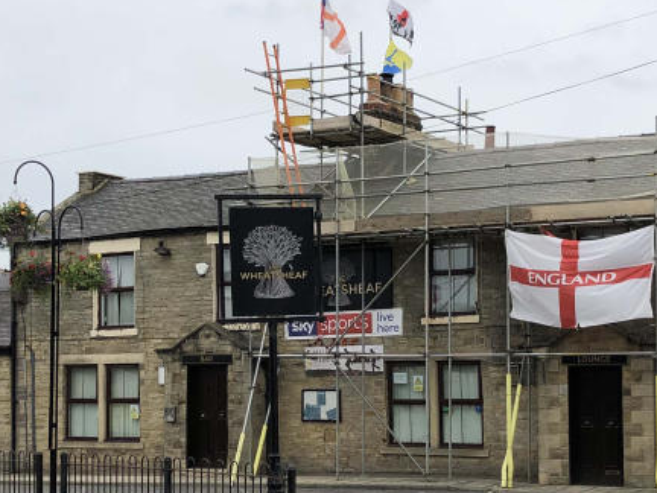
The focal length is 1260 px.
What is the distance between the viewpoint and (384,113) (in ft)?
100

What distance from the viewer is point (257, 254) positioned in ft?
51.5

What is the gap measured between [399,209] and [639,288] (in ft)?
22.4

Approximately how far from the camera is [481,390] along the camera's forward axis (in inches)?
1059

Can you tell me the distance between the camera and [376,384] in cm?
2827

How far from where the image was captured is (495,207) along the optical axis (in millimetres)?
26758

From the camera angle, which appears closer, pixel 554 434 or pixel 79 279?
pixel 554 434

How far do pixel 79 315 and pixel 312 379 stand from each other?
718cm

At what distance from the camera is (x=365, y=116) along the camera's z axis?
30.0 meters

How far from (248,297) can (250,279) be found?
9.0 inches

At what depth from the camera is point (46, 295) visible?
3267 cm

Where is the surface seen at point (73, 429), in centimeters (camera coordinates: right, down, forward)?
(-643, 466, 3298)

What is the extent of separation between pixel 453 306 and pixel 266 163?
6244 mm

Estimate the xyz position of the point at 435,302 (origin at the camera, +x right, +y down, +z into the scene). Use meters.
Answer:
(2.36, 1.22, 27.74)

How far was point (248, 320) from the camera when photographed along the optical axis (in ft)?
51.5

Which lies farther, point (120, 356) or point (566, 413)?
point (120, 356)

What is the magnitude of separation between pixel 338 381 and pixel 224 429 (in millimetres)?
3405

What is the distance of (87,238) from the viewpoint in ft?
107

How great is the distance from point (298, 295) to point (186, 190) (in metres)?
17.6

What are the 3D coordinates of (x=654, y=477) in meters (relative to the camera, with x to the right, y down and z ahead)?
(6.20, 4.40, 23.63)
